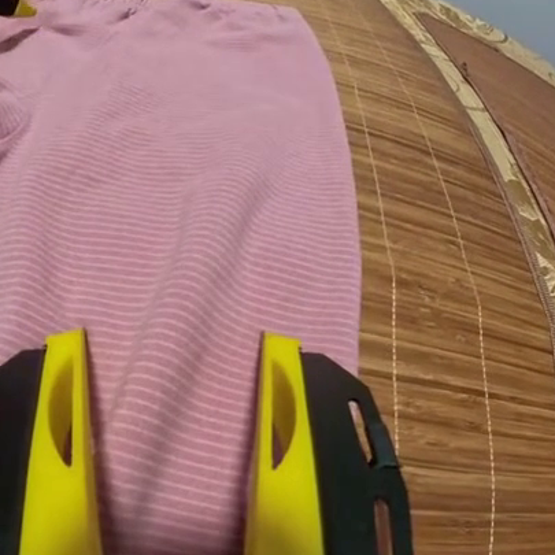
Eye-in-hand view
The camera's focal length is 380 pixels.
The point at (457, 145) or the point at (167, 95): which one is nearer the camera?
The point at (167, 95)
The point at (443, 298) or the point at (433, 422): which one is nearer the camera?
The point at (433, 422)
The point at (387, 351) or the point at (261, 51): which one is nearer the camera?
The point at (387, 351)
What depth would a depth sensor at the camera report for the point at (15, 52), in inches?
11.8 inches
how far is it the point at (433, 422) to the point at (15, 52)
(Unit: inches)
18.6 inches
